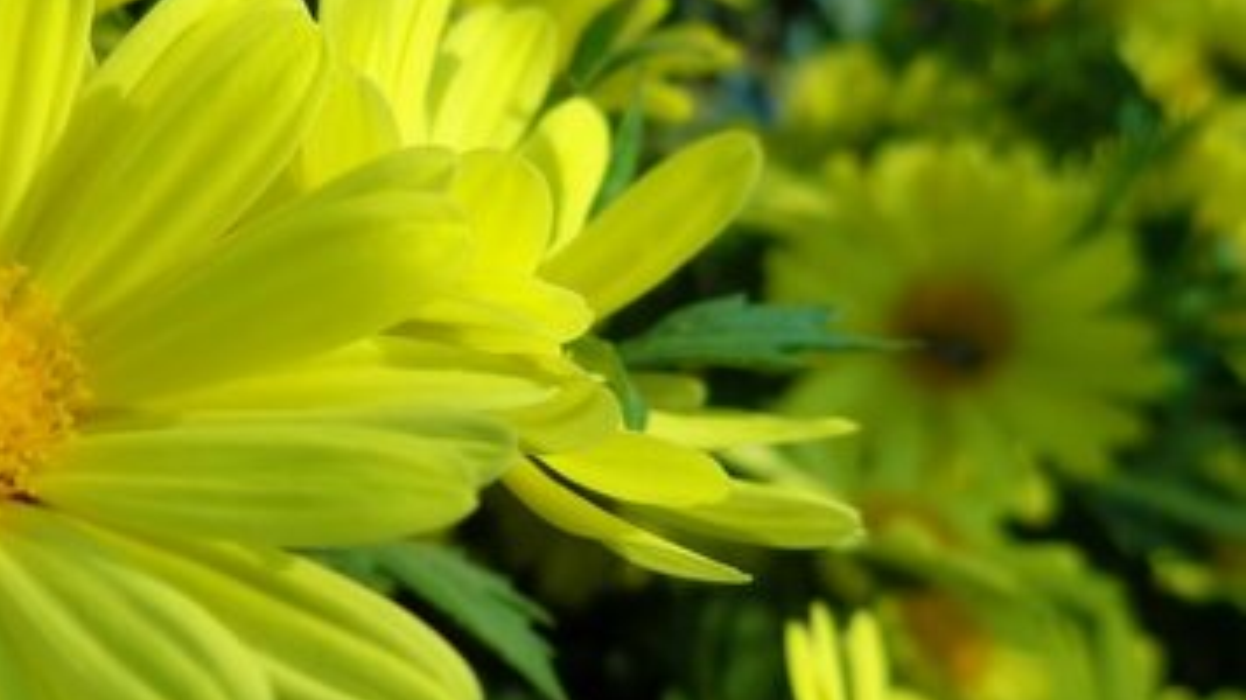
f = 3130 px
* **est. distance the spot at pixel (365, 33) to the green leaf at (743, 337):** 28 mm
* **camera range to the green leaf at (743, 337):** 156 mm
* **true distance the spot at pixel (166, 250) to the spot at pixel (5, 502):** 15 mm
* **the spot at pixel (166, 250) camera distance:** 146 mm
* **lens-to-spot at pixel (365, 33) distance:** 142 mm
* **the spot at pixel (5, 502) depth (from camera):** 149 mm
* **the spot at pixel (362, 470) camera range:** 130 mm
